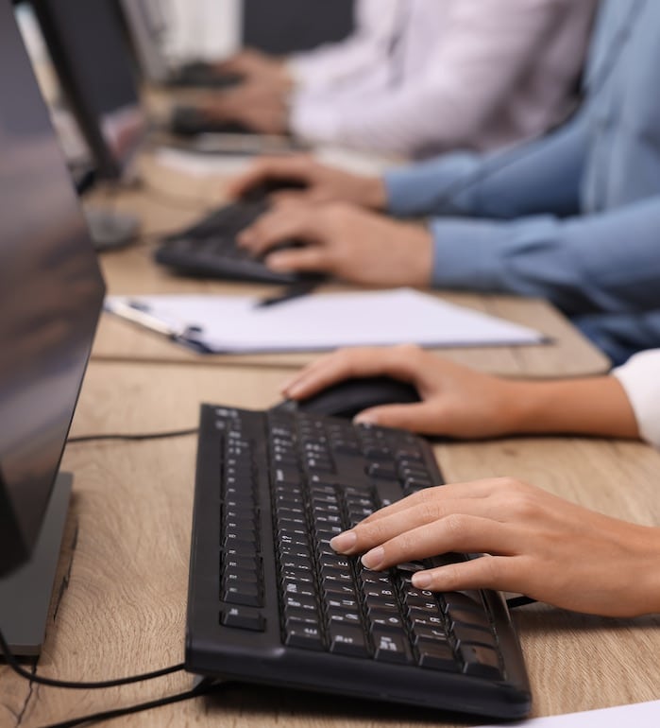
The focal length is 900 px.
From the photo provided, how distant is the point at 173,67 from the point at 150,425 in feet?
8.48

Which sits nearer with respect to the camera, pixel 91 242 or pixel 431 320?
pixel 91 242

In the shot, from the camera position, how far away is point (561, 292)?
45.9 inches

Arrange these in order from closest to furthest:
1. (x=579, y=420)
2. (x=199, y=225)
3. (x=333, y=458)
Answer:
(x=333, y=458) → (x=579, y=420) → (x=199, y=225)

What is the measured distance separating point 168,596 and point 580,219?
88 centimetres

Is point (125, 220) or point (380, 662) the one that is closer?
point (380, 662)

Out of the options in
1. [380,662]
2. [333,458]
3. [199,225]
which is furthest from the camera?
[199,225]

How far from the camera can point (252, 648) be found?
45 centimetres

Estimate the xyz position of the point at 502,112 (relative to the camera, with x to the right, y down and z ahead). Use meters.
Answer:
(0.39, -0.57, 2.02)

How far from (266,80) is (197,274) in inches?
80.7

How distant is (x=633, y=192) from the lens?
51.0 inches

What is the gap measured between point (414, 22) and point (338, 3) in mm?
2601

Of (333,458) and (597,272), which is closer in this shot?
(333,458)

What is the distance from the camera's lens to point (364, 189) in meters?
1.52

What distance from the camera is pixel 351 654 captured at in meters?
0.46

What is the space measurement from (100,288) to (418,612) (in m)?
0.38

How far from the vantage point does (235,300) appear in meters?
1.05

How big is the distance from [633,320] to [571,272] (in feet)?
0.33

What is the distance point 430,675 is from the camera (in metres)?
0.46

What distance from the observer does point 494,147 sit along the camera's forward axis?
6.74 feet

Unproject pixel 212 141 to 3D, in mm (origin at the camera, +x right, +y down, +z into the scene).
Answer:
(-267, -507, 2043)

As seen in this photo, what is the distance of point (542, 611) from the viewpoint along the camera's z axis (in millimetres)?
560

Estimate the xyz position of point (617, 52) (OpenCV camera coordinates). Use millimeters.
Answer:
(443, -478, 1376)
